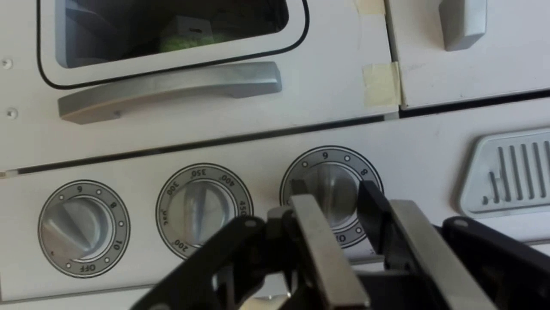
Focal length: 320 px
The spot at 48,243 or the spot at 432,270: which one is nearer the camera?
the spot at 432,270

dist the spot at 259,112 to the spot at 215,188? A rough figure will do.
49 mm

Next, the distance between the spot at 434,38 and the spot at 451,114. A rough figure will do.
42 mm

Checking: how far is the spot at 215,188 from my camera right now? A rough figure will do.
177 mm

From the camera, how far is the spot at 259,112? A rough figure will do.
177 mm

